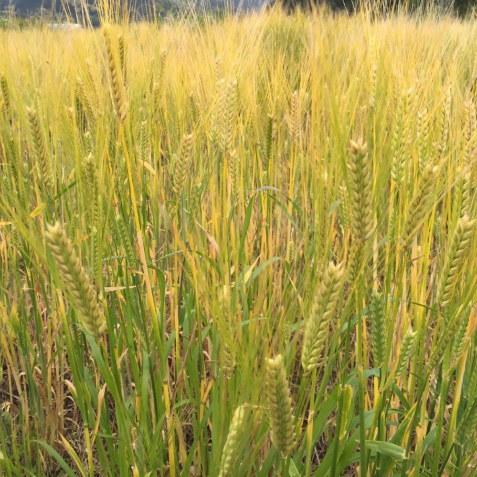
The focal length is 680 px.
What is the Euclidean distance between the point at (430,177) and the yellow leaf at (99,412)? Give it in centimetres.
32.9
How far is the point at (450,282) to the point at (235,380)? Give it in centimetres.
18.1
what is distance of the yellow leaf at (99,412) to the camera
Give it in centimetres.
57.4
